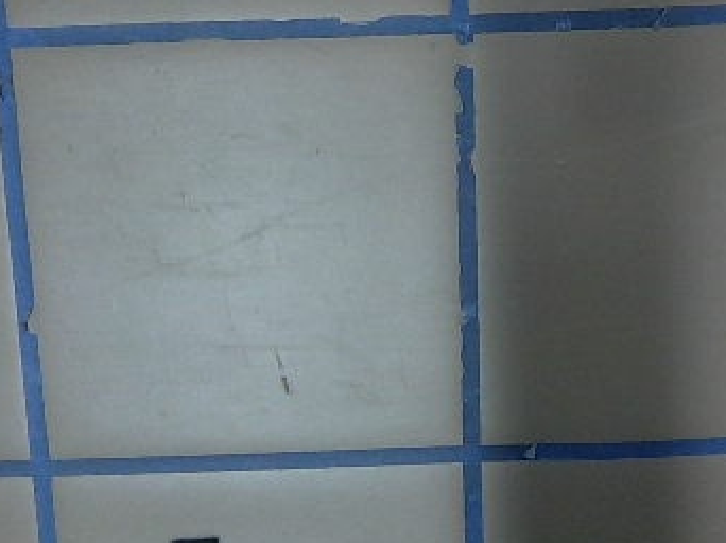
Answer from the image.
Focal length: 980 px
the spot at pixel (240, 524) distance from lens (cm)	58
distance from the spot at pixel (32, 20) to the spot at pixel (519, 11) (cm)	25
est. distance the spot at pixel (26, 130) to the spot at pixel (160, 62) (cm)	8
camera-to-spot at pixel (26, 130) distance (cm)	53
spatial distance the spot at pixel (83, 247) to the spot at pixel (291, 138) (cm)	13
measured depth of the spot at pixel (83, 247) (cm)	55
